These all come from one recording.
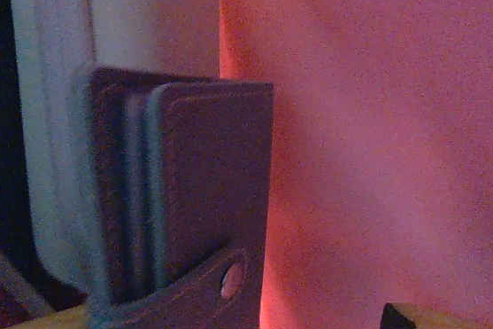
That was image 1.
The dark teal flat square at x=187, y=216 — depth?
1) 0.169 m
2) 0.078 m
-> 2) 0.078 m
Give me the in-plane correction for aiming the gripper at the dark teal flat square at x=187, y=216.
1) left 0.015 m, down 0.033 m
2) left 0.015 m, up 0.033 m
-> 2) left 0.015 m, up 0.033 m
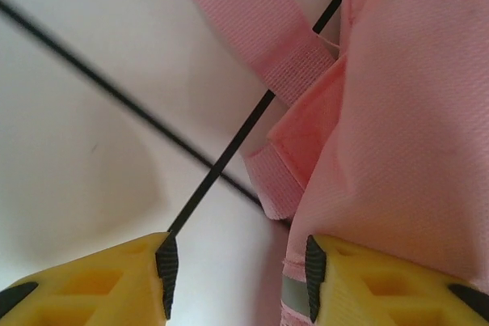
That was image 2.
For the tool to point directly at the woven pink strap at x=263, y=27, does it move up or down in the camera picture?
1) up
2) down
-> 1) up
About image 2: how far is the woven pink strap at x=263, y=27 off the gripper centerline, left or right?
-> Right 0.008 m.
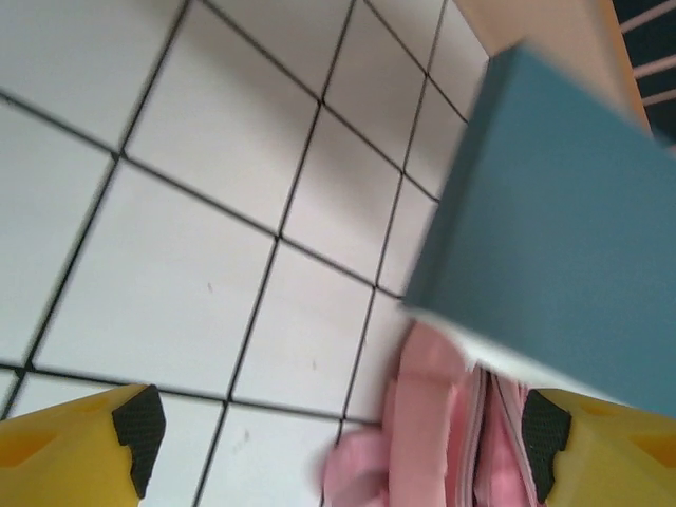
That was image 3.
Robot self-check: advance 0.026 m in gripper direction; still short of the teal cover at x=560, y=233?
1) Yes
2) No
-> 1) Yes
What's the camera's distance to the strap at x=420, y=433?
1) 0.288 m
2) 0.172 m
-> 1) 0.288 m
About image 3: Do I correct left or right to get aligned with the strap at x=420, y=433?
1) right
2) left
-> 1) right
